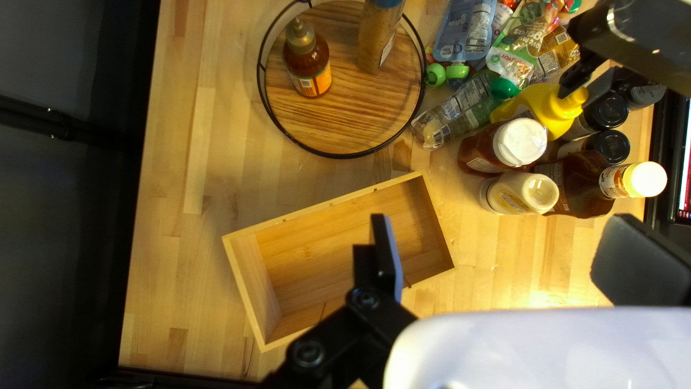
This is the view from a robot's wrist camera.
If you stretched a string from the round tray seen at (349, 153) straight to the surface at (207, 19), how long would it be? Reply in plain English. Answer: They're about 30.6 cm apart.
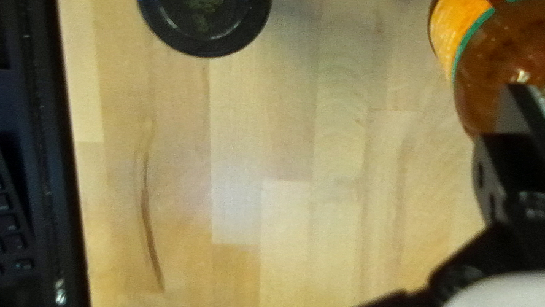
If you stretched a string from the surface at (71, 88) straight to the surface at (146, 62), how long would it be? Reply in plain English. Answer: They're about 4.2 cm apart.
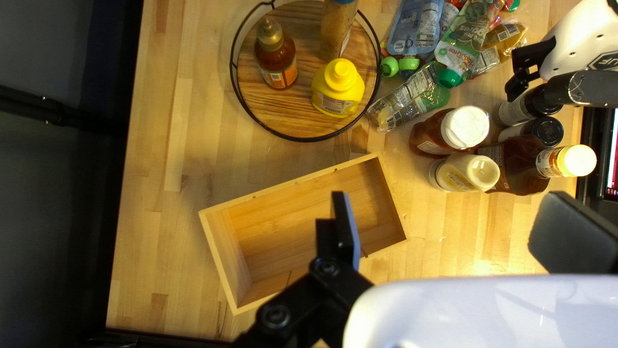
If you stretched a string from the surface at (338, 323) straight to the yellow-capped brown bottle seen at (575, 159), how long would it be? Reply in plain English. Answer: They're about 38.8 cm apart.
